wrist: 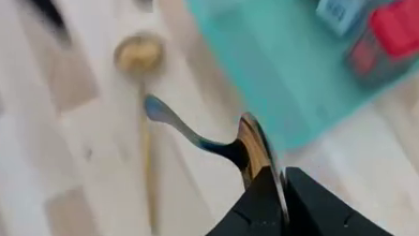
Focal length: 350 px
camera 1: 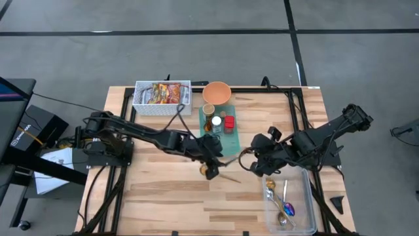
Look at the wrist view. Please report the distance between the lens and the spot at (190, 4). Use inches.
around 14.0 inches

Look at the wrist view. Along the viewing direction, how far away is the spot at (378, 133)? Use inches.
around 13.4 inches

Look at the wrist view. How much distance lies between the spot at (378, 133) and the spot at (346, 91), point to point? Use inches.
around 2.1 inches

